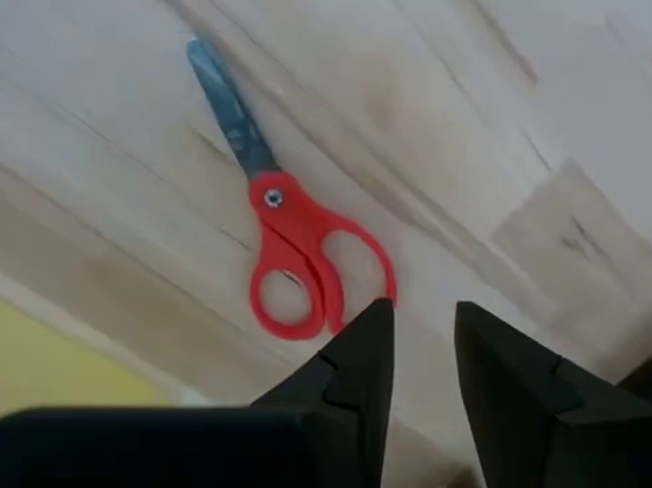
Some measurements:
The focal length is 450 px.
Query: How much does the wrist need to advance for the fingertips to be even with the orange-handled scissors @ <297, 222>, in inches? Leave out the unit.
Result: 2.6
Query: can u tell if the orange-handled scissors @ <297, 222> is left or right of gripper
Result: left
